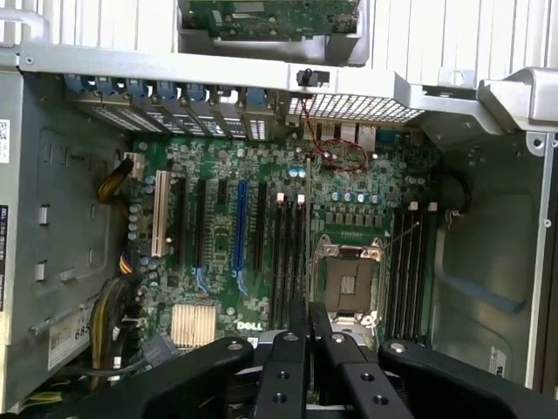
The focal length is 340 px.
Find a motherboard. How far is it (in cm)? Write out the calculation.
Location: (245, 229)
Endpoints: (127, 242), (432, 233)
Size in the image = sqrt((432 - 127)^2 + (242 - 233)^2) = 305 px
Actual size ≈ 31.6 cm
Distance = focal length * actual size / size in the image = 340 * 31.6 / 305 = 35.2 cm
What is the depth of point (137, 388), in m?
0.079
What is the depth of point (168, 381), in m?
0.083
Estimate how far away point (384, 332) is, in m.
0.362
